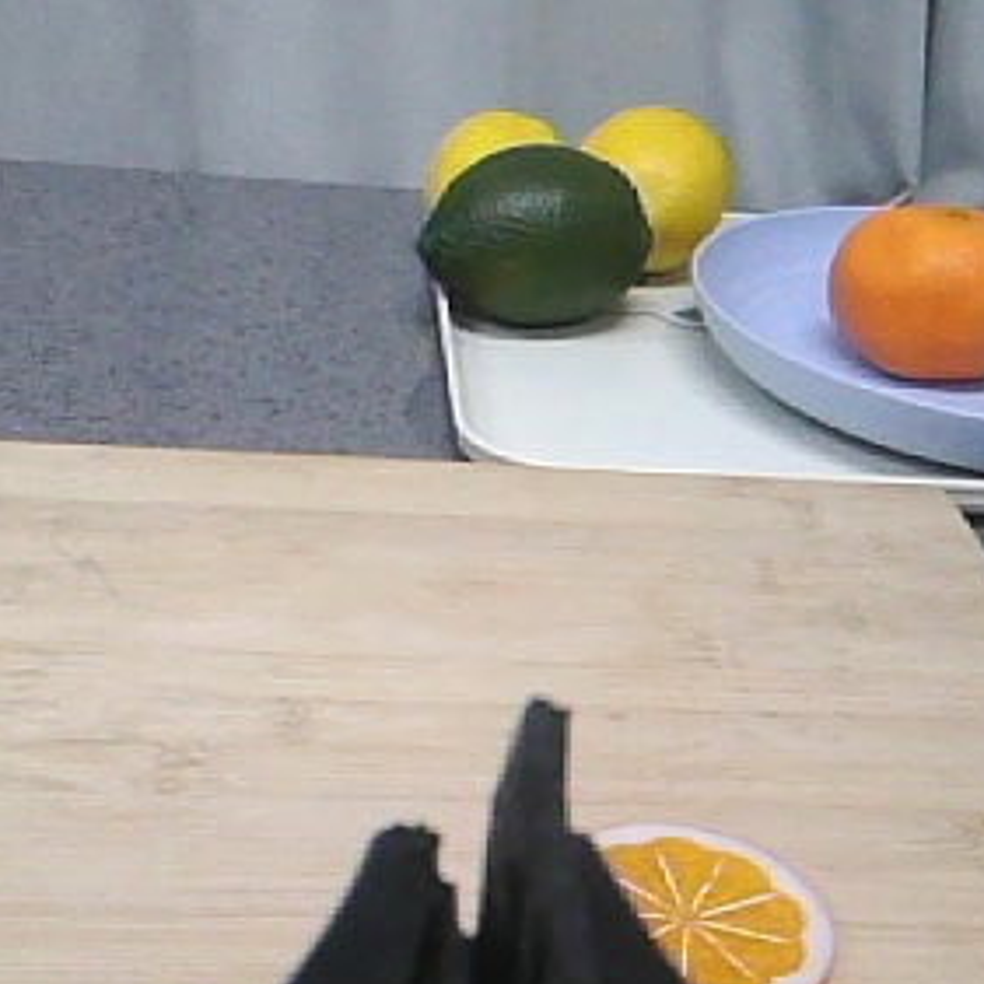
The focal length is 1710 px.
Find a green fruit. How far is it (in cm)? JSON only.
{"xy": [534, 239], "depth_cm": 62.2}
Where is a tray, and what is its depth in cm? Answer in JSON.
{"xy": [625, 393], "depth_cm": 61.9}
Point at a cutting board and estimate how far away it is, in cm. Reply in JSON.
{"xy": [50, 747], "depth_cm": 37.8}
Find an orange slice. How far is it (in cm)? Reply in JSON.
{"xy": [726, 912], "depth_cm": 34.4}
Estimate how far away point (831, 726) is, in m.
0.41
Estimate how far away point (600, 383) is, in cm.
62.6
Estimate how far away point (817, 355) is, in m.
0.66
